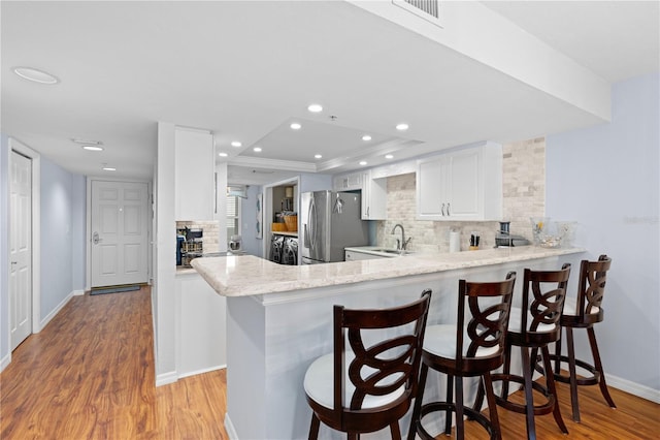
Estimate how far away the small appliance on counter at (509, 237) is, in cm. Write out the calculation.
Endpoints: (494, 243), (530, 243)
Actual size ≈ 34.2 cm
Size in pixels = 530 - 494 = 36 px
Focal length ≈ 340 px
Distance from the camera = focal length * actual size / size in pixels = 340 * 34.2 / 36 = 323.0 cm
